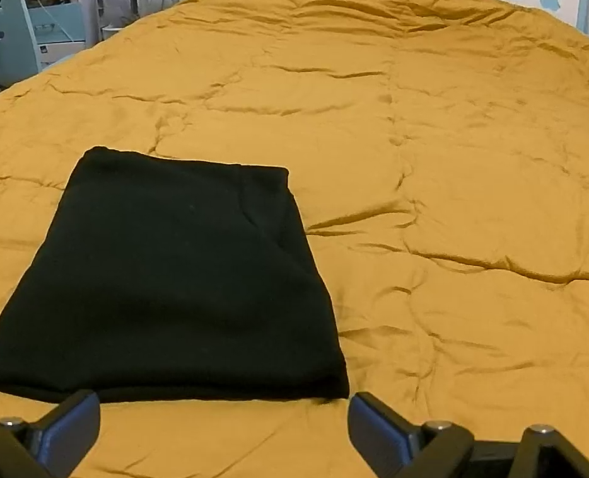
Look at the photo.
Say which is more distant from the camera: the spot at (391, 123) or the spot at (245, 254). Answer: The spot at (391, 123)
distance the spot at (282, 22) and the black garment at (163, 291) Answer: Approximately 134.6 cm
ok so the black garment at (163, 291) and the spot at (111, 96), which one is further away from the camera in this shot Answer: The spot at (111, 96)
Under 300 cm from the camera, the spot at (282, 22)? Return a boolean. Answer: True
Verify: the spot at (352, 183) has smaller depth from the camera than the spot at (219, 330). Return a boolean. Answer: False
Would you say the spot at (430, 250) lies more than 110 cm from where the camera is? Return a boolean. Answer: False
